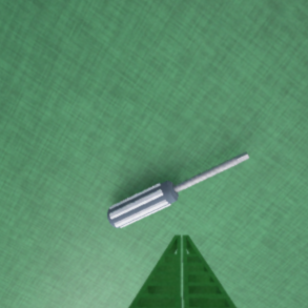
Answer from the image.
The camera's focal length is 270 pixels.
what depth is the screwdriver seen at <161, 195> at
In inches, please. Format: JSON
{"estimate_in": 9.6}
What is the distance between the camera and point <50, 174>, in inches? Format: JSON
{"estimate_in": 10.6}
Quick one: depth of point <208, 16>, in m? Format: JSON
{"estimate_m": 0.220}
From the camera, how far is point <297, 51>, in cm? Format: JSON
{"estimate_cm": 22.1}
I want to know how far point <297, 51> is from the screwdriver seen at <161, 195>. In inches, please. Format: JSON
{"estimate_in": 6.6}
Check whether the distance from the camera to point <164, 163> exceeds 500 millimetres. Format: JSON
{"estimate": false}
